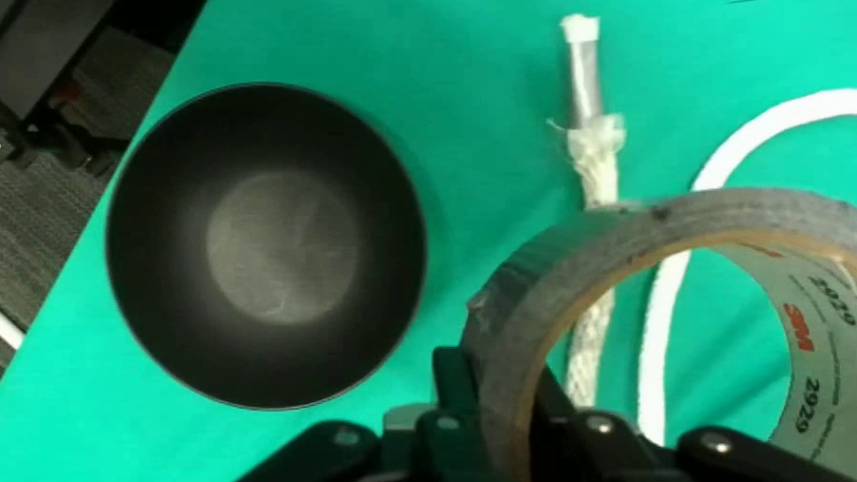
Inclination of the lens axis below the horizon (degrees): 86
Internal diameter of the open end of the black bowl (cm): 16
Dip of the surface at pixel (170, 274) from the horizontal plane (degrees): 65
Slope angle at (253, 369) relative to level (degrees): 71
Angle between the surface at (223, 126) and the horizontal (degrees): 63
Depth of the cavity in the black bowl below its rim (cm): 6
